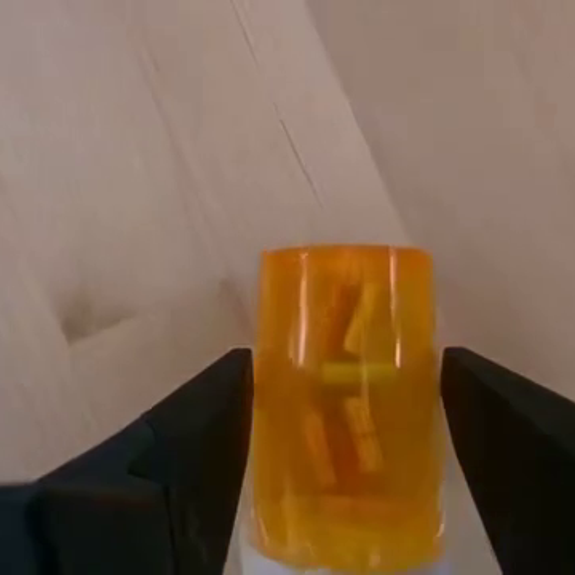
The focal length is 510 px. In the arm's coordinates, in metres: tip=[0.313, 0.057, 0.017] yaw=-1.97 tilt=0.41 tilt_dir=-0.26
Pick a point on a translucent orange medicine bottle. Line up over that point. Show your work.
Translucent orange medicine bottle: at (345, 428)
Going straight down, the gripper lands at: (353, 376)
Offset right in the image ≈ -0.002 m
Offset up in the image ≈ -0.008 m
Image right, in the arm's axes = (cos(yaw), sin(yaw)) = (cos(-1.97), sin(-1.97)) = (-0.389, -0.921)
Image up, in the arm's axes = (-sin(yaw), cos(yaw)) = (0.921, -0.389)
Move = offset right × image right + offset up × image up = -0.002 × (-0.389, -0.921) + (-0.008) × (0.921, -0.389) = (-0.007, 0.005) m
Target = tip + move = (0.313, 0.057) + (-0.007, 0.005) = (0.306, 0.062) m
Length of the move = √((-0.007)² + 0.005²) = 0.009 m
Already lined up (within 0.02 m)? 0.009 < 0.02, so yes
